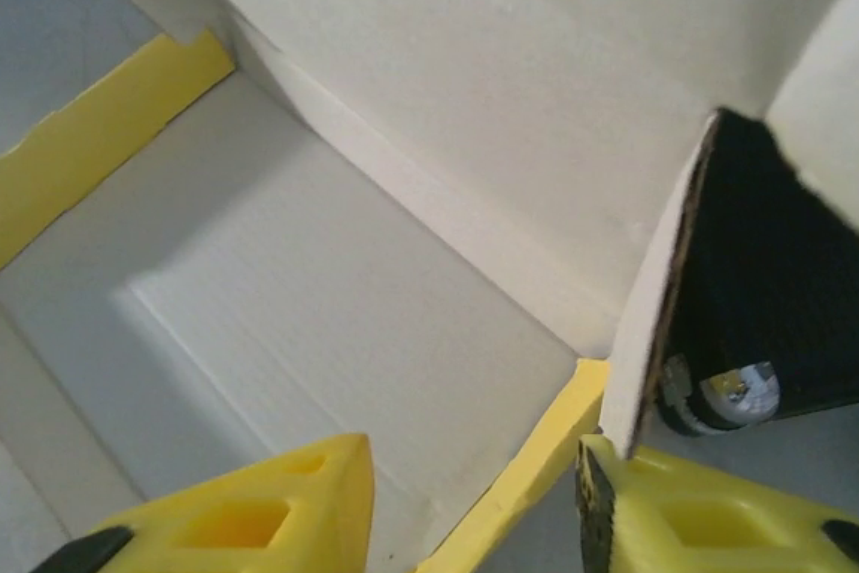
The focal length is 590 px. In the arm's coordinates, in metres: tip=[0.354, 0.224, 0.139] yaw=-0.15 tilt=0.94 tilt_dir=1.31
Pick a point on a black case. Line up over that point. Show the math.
Black case: pixel (792, 321)
Going straight down, the gripper lands at: (421, 507)
Error right in the picture ~ 0.105 m
Error up in the picture ~ 0.047 m
Picture right, in the arm's axes = (cos(yaw), sin(yaw)) = (cos(-0.15), sin(-0.15)) = (0.989, -0.149)
Picture up, in the arm's axes = (-sin(yaw), cos(yaw)) = (0.149, 0.989)
Move = error right * picture right + error up * picture up = 0.105 * (0.989, -0.149) + 0.047 * (0.149, 0.989) = (0.111, 0.031) m
Goal = tip + move = (0.354, 0.224) + (0.111, 0.031) = (0.465, 0.255) m
Distance to move = sqrt(0.111**2 + 0.031**2) = 0.115 m
Lined up already (within 0.02 m)? 0.115 >= 0.02, so no
